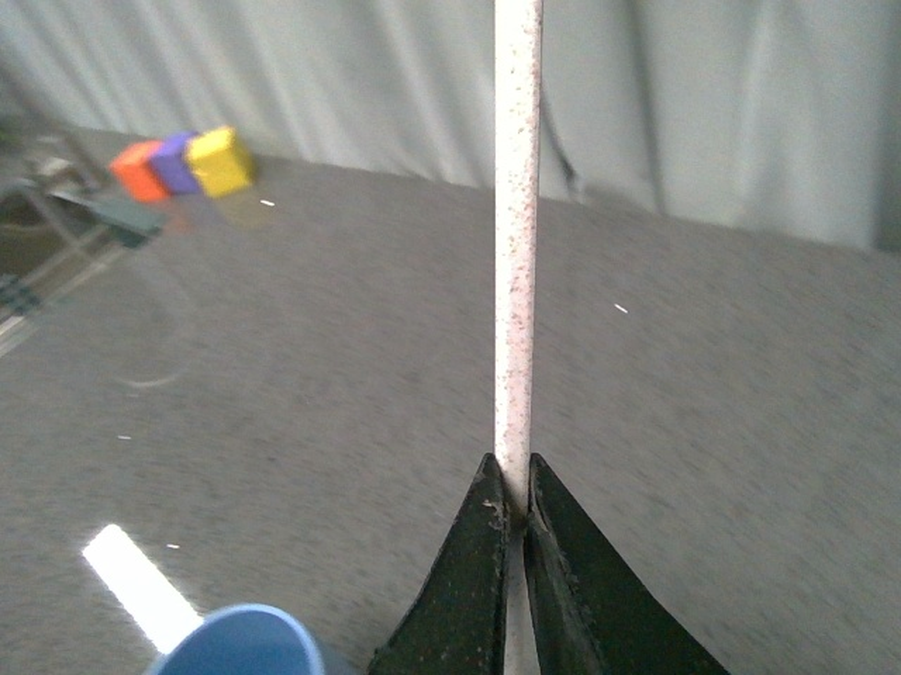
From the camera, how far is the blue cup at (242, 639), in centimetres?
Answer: 22.0
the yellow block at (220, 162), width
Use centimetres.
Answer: 7.9
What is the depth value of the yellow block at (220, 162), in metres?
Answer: 0.745
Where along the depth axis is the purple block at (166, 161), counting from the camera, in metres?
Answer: 0.773
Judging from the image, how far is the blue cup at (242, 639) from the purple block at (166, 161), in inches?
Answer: 29.0
